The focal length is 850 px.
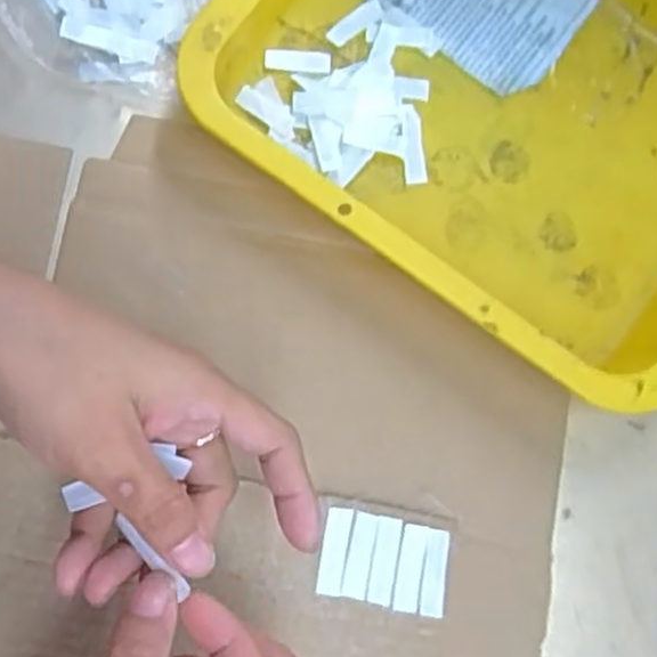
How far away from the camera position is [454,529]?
0.387 meters

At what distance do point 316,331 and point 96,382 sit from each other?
15.5 centimetres

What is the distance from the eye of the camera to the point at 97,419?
255 millimetres

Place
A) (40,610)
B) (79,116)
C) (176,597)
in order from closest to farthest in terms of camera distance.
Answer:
(176,597) < (40,610) < (79,116)

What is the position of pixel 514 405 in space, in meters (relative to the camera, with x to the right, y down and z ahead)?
(0.081, 0.034, 0.403)

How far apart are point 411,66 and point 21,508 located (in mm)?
273

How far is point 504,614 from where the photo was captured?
0.387 m

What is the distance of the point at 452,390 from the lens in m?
0.400

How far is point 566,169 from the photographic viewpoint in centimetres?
42.6

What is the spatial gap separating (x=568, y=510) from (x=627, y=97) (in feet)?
0.646

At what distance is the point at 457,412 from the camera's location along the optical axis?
39.8 centimetres

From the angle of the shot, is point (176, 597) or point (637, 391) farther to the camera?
point (637, 391)

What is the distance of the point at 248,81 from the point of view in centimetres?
40.4

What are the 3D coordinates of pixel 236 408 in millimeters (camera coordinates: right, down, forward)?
(-32, 27, 286)

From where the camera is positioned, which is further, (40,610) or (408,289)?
(408,289)

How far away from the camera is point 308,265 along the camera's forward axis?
1.312 ft

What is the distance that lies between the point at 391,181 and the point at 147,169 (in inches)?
4.51

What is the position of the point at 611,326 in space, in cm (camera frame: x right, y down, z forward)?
(12.4, -0.1, 41.1)

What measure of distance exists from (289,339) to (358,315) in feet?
0.112

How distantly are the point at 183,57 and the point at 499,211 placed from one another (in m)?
0.163

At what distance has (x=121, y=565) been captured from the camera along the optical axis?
28.9cm

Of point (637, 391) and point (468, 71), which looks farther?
point (468, 71)

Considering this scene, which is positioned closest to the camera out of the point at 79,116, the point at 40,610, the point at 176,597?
the point at 176,597
